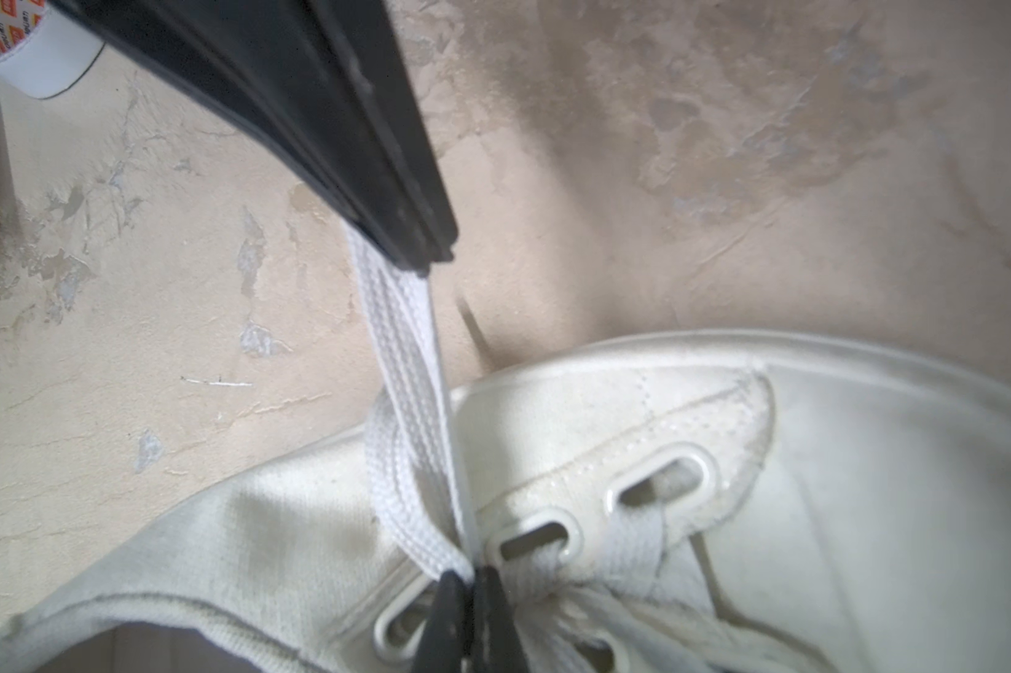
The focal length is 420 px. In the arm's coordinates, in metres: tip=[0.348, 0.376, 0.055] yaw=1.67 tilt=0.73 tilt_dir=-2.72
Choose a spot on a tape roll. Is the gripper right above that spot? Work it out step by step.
Tape roll: pixel (34, 47)
Where the gripper would land: (500, 559)
Offset right in the image ~ -0.262 m
Offset up in the image ~ 0.248 m
Image right, in the arm's axes = (cos(yaw), sin(yaw)) = (cos(1.67), sin(1.67)) = (-0.099, 0.995)
Image up, in the arm's axes = (-sin(yaw), cos(yaw)) = (-0.995, -0.099)
Move = offset right * image right + offset up * image up = -0.262 * (-0.099, 0.995) + 0.248 * (-0.995, -0.099) = (-0.221, -0.285) m
New position = tip + move = (0.348, 0.376) + (-0.221, -0.285) = (0.127, 0.091) m
Distance to move = sqrt((-0.221)**2 + (-0.285)**2) = 0.361 m
Lined up (within 0.02 m)? 0.361 >= 0.02, so no
